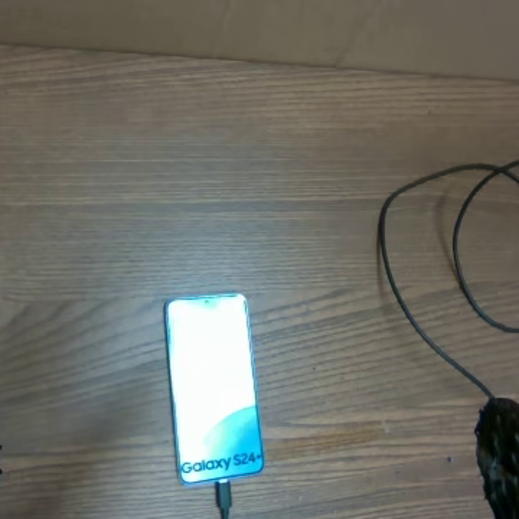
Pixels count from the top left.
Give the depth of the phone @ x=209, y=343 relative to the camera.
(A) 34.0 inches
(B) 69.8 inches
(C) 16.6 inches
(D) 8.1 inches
C

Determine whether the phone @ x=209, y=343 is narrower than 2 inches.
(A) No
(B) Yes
A

